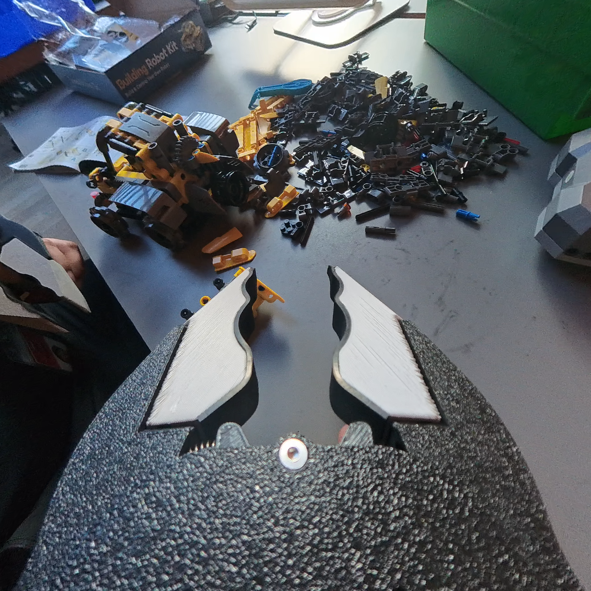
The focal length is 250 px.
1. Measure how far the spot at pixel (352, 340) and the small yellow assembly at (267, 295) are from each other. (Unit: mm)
About 102 mm
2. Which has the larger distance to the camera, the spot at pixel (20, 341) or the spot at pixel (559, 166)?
The spot at pixel (20, 341)
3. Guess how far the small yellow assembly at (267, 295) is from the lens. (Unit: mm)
About 178 mm
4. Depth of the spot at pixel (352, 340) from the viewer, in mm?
About 86 mm
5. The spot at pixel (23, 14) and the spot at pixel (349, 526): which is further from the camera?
The spot at pixel (23, 14)
